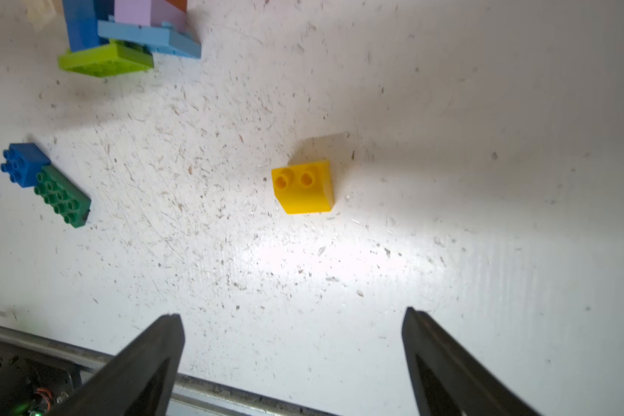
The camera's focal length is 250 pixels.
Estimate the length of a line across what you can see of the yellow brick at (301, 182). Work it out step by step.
True span ≈ 3.2 cm
Edges: (299, 165), (306, 213)
Span in the image = √((306 - 299)² + (213 - 165)²) = 49 px
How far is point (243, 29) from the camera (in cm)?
17.7
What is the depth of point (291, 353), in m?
0.206
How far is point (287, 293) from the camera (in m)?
0.199
